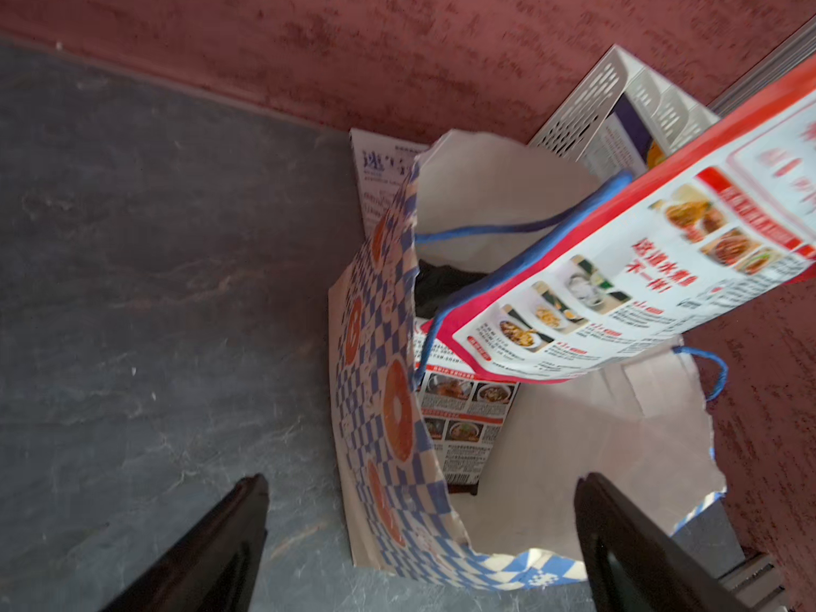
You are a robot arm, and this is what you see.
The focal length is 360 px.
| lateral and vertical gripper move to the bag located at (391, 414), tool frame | Left 0.016 metres, then down 0.050 metres |
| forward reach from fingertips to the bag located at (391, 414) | 0.077 metres |
